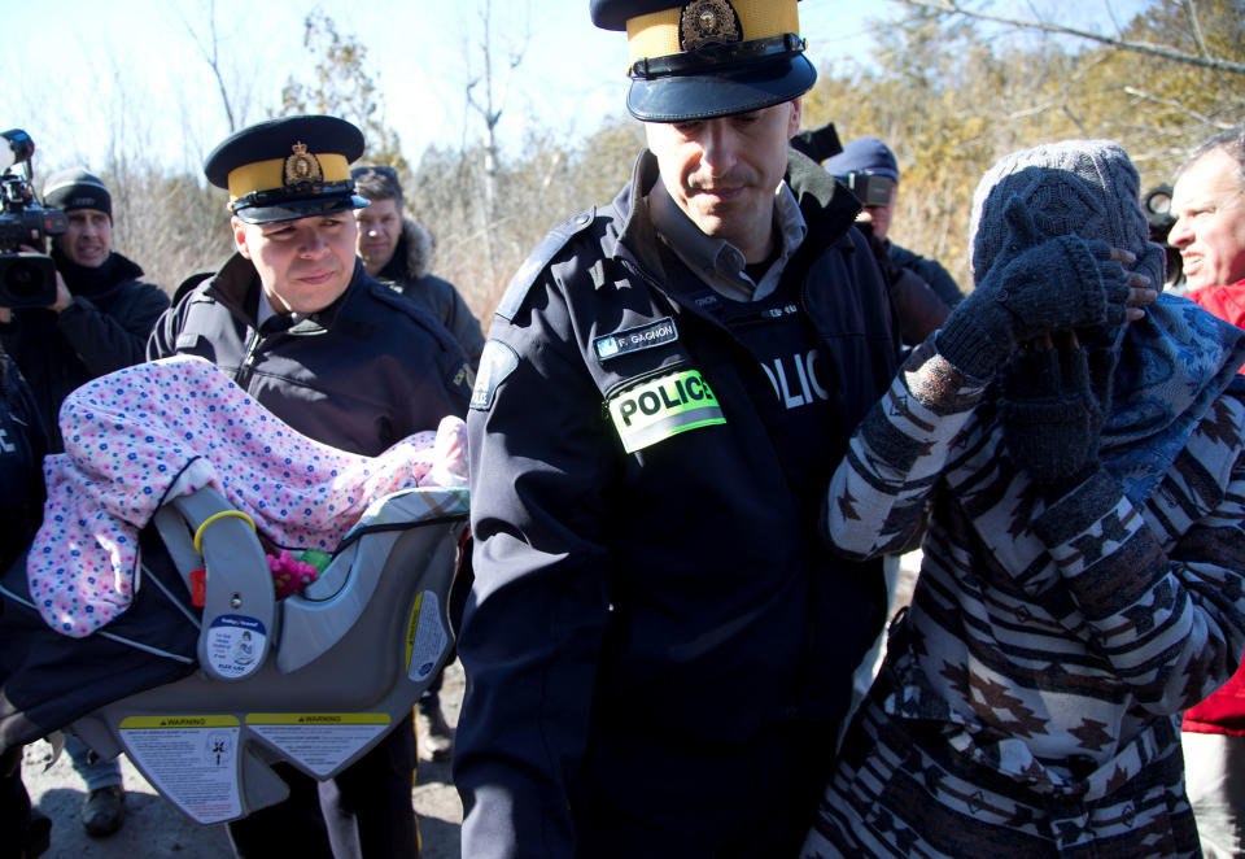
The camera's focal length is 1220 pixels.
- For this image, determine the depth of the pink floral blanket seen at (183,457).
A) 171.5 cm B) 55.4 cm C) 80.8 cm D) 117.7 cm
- A
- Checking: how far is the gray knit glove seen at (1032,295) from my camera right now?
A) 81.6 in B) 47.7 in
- B
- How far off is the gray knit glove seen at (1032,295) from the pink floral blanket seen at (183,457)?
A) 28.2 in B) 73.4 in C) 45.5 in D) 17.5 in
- C
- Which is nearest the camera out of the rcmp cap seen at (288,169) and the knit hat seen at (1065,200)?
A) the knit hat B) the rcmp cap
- A
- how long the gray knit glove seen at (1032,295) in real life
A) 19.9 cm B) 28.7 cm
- A
